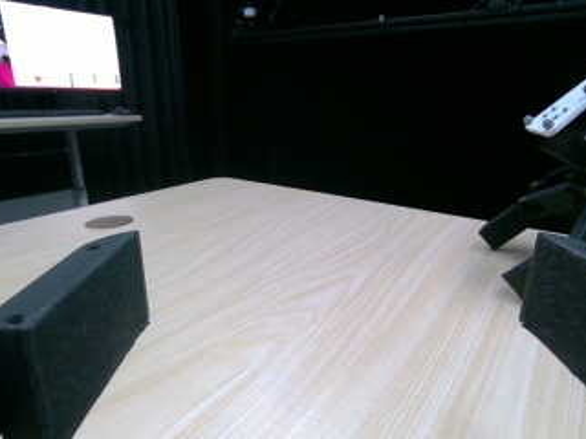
Camera-wise, pixel (226, 75) or pixel (180, 408), which is closer? Tell me briefly.

The nearer one is pixel (180, 408).

Camera-wise, the lit screen near (39, 46) or pixel (339, 127), which is closer? Tell me briefly.

The nearer one is pixel (339, 127).

Camera-wise, pixel (162, 112) or pixel (43, 123), which is closer? Tell me briefly.

The nearer one is pixel (43, 123).

Camera-wise, pixel (154, 154) or pixel (222, 161), which is closer? Tell me briefly.

The nearer one is pixel (222, 161).

How far is the lit screen near (39, 46) away from pixel (226, 75)? A rough figure will do. Tell me briefly.

Approximately 0.9m.

Judging from the image, how far is pixel (222, 161) from pixel (339, 127)? A rough figure will do. Tell me briefly.

It comes to 0.5m.

